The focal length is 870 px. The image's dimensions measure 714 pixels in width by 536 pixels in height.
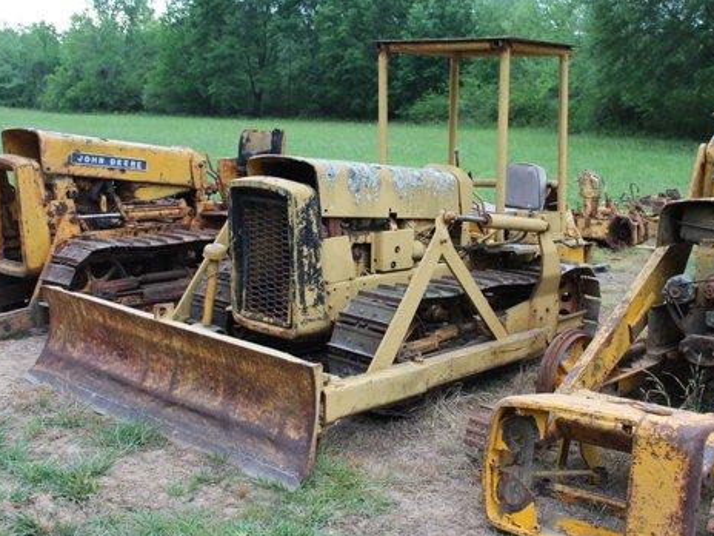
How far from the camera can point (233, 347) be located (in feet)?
16.1

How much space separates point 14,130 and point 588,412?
5.92 m

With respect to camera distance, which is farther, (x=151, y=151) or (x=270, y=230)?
(x=151, y=151)

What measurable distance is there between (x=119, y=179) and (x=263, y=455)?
4.17m

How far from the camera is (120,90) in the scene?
72.1 m

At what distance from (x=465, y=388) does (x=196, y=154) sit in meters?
4.07

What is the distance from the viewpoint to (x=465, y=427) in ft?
17.4

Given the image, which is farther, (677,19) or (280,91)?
(280,91)

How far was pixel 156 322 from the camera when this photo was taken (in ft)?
17.8

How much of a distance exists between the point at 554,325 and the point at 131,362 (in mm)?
3005

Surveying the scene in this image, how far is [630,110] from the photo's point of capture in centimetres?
3802

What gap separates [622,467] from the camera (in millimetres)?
4644

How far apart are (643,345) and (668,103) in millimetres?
30531

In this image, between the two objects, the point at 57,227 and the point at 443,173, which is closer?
the point at 443,173

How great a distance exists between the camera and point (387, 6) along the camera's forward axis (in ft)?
184

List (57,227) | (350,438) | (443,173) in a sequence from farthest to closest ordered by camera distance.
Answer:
(57,227)
(443,173)
(350,438)

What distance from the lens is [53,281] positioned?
23.3 ft

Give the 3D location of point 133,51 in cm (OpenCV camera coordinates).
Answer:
(-1955, -1891, 7670)

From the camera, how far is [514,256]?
21.2 ft

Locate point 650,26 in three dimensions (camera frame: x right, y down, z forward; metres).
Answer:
(10.80, -8.88, 31.43)

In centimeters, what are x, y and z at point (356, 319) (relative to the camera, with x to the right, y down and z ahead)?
(0, 31, 521)

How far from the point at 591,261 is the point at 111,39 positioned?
2983 inches

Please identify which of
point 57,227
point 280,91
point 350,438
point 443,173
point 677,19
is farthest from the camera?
point 280,91
